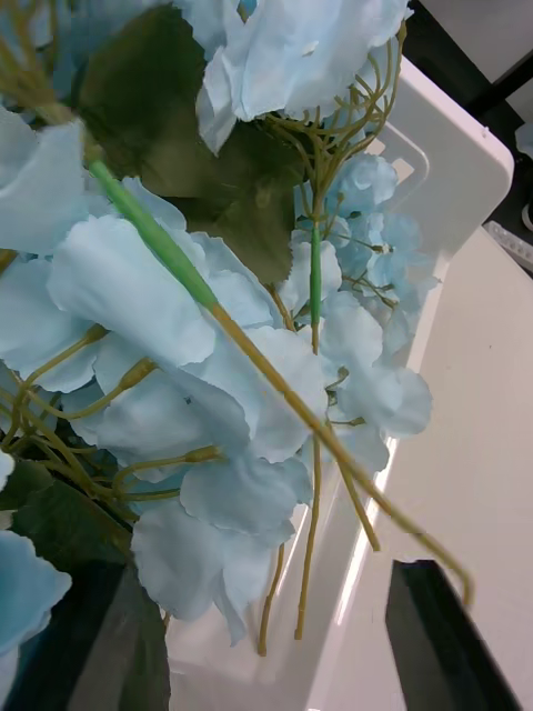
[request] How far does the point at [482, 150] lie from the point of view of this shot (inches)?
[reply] approximately 10 inches
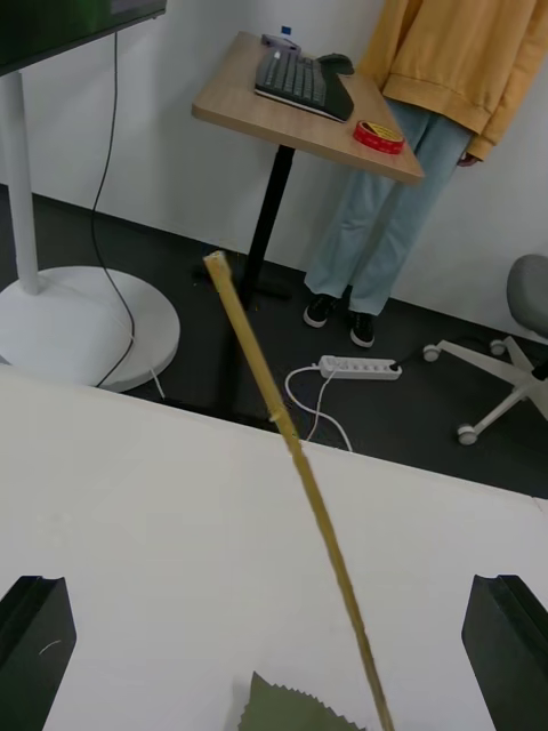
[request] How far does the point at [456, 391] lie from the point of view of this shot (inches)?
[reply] approximately 67 inches
